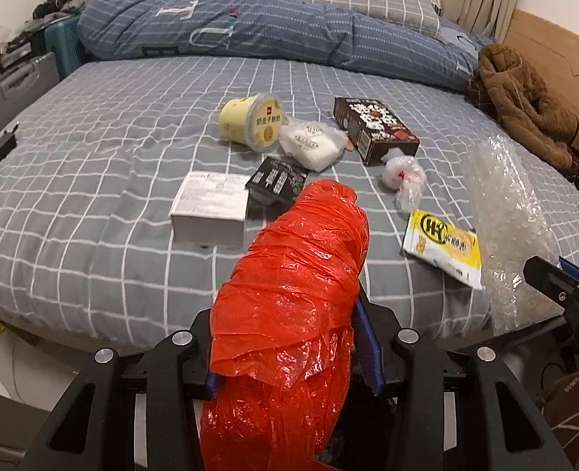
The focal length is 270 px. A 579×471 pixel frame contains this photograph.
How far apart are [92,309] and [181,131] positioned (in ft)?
0.985

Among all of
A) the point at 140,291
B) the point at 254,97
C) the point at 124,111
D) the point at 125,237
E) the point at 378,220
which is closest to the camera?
the point at 140,291

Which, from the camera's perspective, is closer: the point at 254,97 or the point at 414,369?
the point at 414,369

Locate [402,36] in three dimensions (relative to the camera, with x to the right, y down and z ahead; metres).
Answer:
(0.396, -0.692, 0.698)

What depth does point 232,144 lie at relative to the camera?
38.4 cm

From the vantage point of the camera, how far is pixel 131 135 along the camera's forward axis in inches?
14.68

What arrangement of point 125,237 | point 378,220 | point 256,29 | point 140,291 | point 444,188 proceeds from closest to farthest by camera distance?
1. point 140,291
2. point 125,237
3. point 378,220
4. point 444,188
5. point 256,29

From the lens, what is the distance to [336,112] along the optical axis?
45.5 cm

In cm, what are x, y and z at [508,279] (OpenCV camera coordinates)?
(14.3, 3.1, 13.4)

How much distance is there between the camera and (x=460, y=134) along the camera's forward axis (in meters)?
0.541

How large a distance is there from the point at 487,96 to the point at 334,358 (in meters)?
1.135

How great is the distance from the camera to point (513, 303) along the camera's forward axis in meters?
0.128

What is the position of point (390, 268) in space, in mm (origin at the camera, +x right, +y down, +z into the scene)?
(103, 34, 263)

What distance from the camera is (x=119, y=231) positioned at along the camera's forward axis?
0.252m

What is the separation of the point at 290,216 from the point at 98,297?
0.232 meters

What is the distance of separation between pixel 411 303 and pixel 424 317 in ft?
0.084

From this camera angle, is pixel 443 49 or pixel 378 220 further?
pixel 443 49

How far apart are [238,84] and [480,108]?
0.915 m

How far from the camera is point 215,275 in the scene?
0.242m

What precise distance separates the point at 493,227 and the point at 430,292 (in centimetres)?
13.2

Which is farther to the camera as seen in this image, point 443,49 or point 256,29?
point 443,49

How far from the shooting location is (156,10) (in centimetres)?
63.3

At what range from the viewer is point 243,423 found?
6.4 cm
